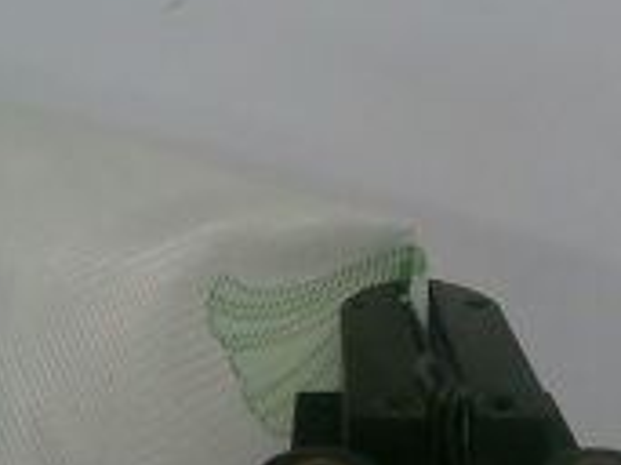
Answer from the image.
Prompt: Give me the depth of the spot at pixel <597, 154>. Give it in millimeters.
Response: 174 millimeters

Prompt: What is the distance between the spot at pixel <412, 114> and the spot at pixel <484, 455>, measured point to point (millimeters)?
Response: 125 millimeters

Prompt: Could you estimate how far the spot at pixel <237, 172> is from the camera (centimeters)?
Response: 19.4 centimeters

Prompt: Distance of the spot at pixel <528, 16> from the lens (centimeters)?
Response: 19.9 centimeters

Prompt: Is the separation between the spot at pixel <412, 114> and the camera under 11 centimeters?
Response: no

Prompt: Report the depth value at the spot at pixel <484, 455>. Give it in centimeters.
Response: 7.7 centimeters

